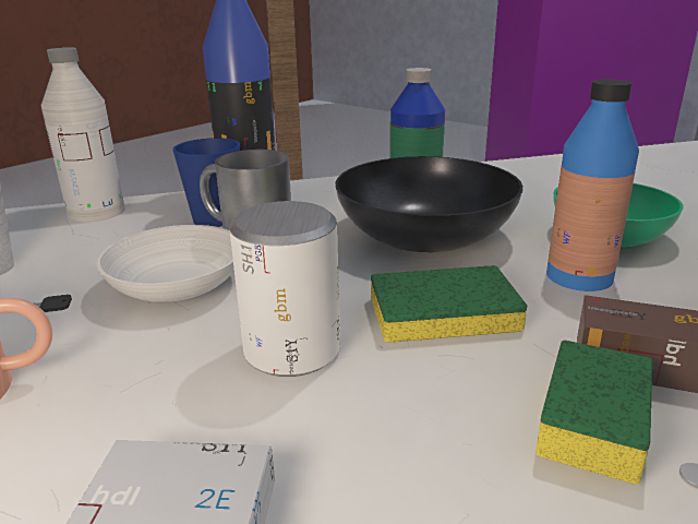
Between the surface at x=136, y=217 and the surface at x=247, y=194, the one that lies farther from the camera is the surface at x=136, y=217.
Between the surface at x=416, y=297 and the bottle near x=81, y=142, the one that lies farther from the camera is the bottle near x=81, y=142.
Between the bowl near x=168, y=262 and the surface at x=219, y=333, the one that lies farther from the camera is the bowl near x=168, y=262.
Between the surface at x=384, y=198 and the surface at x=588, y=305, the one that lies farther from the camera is the surface at x=384, y=198.
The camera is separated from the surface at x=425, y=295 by 48.5 cm.
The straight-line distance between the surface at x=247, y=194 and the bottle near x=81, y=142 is 23.1 cm.
